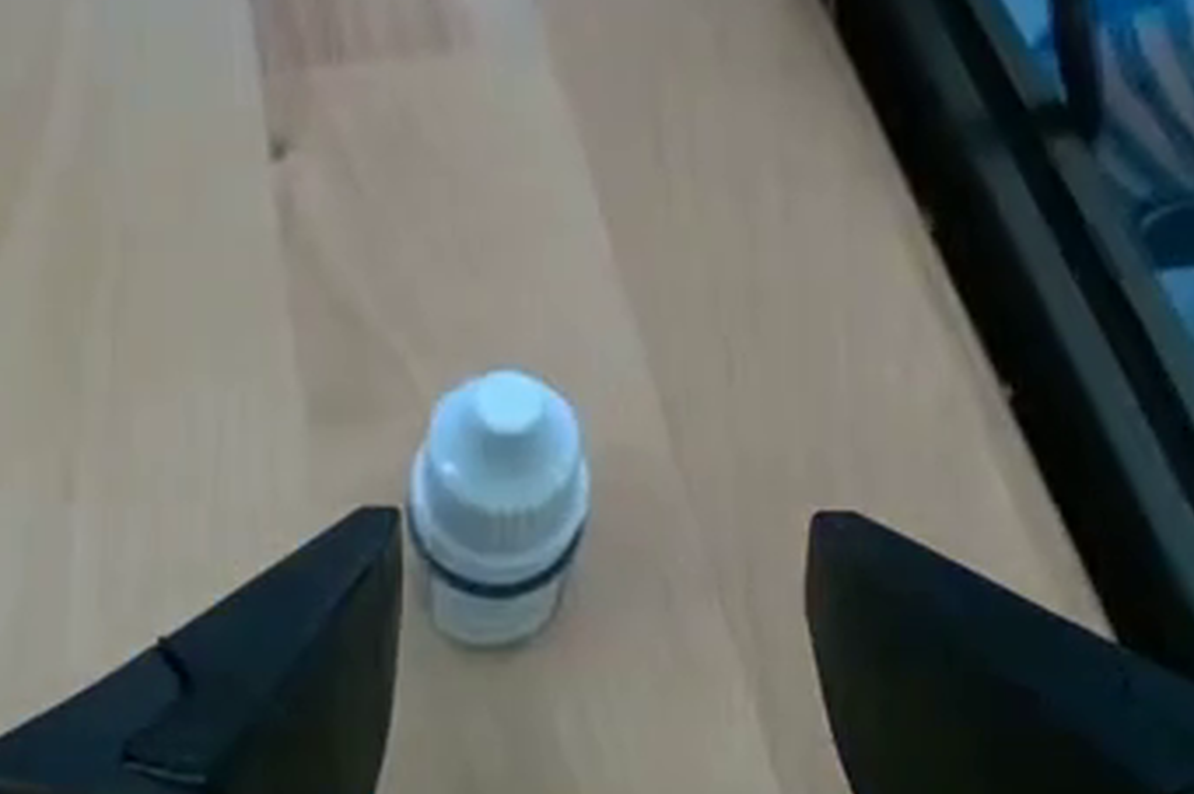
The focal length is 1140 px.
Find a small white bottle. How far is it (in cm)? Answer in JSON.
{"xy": [498, 473], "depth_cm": 10.8}
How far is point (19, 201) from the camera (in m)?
0.17
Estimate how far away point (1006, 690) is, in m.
0.07
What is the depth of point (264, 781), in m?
0.07
